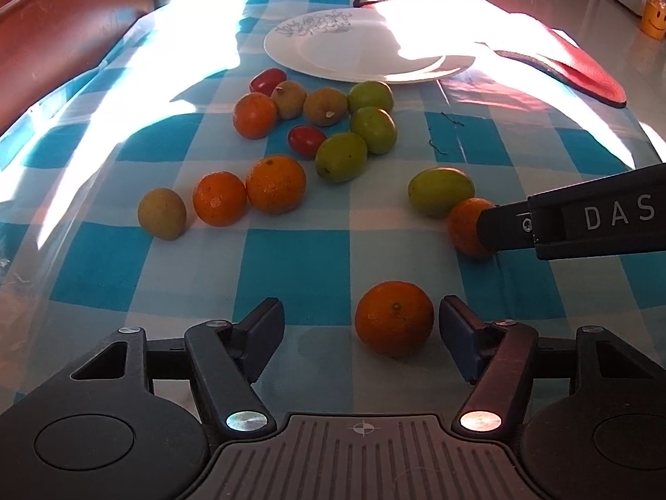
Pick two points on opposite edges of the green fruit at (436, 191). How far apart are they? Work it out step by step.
Actual span ~ 3.3 cm
Edges: (414, 208), (462, 173)
Apparent span = sqrt((462 - 414)**2 + (208 - 173)**2) = 59 px
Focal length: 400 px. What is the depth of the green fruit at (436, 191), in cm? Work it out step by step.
Depth = focal length * actual span / apparent span = 400 * 3.3 / 59 = 22.4 cm
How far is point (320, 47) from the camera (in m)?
0.365
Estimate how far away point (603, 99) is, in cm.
34.8
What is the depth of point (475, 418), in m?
0.061
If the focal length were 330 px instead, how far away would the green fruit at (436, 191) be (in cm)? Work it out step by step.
Depth = focal length * actual span / apparent span = 330 * 3.3 / 59 = 18.5 cm
